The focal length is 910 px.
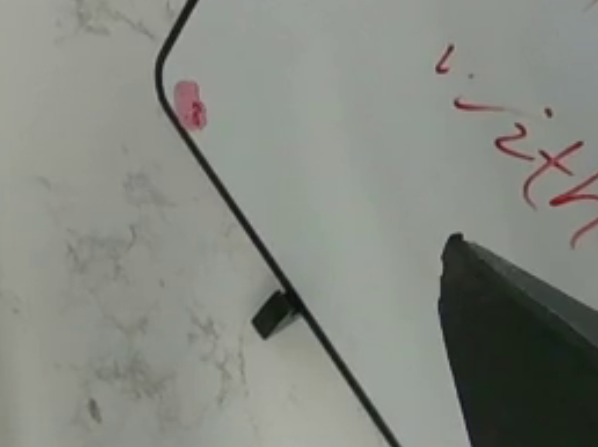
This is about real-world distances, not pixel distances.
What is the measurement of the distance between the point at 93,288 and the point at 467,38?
0.249m

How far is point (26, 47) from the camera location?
52.8 centimetres

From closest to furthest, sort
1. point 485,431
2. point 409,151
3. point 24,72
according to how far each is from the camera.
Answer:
point 485,431 < point 409,151 < point 24,72

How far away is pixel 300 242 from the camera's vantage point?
1.512 ft

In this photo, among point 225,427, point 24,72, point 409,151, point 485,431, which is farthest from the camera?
point 24,72

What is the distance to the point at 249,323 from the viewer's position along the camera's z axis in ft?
1.616

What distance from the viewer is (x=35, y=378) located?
0.479 meters

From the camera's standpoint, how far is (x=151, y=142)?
0.516m

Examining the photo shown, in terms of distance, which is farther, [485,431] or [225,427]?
[225,427]

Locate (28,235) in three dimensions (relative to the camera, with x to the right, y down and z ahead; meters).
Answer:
(-0.152, 0.007, 0.498)

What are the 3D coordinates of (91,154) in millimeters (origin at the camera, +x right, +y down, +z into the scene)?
(-120, -40, 513)

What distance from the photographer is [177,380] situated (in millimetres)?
482

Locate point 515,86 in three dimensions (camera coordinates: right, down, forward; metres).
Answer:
(0.080, -0.052, 0.346)

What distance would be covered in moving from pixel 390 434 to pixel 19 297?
0.682 feet

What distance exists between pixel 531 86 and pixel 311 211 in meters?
0.139

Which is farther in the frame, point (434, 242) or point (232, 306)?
point (232, 306)

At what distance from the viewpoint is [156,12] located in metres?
0.538

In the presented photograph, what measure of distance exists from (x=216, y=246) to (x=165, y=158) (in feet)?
0.195

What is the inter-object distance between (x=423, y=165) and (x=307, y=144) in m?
0.067

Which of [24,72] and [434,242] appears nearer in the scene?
[434,242]

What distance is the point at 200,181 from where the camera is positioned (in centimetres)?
51.1

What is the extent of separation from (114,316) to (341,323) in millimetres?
124

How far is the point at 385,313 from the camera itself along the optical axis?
434 millimetres
